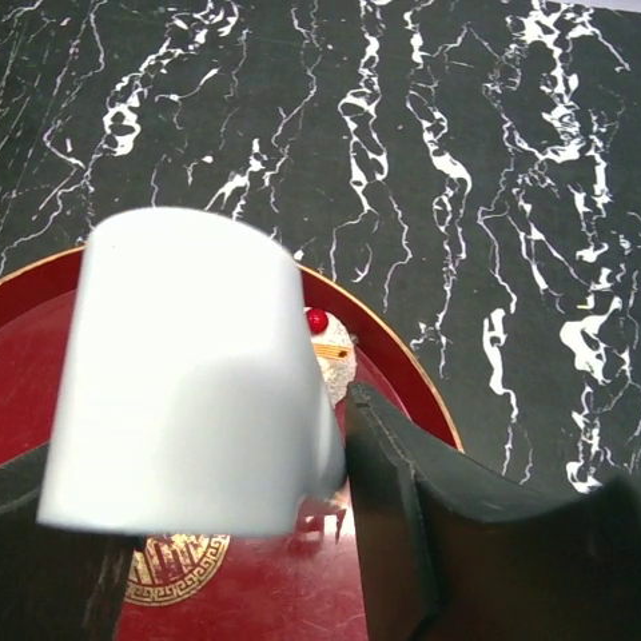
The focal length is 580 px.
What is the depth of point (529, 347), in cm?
33.2
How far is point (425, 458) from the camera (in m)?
0.092
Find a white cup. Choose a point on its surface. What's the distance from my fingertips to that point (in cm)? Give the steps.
Where the fingertips would meet: at (252, 395), depth ≈ 14.9 cm
White cup: at (196, 446), depth ≈ 7.6 cm
Forward = object depth - fingertip depth = 7.6 - 14.9 = -7.3 cm
Right of the fingertips ≈ -0.3 cm
Down from the fingertips ≈ -0.2 cm
Total distance = sqrt(forward^2 + right^2 + down^2) = sqrt((-7.3)^2 + (-0.3)^2 + (-0.2)^2) = 7.3 cm
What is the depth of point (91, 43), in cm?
41.0
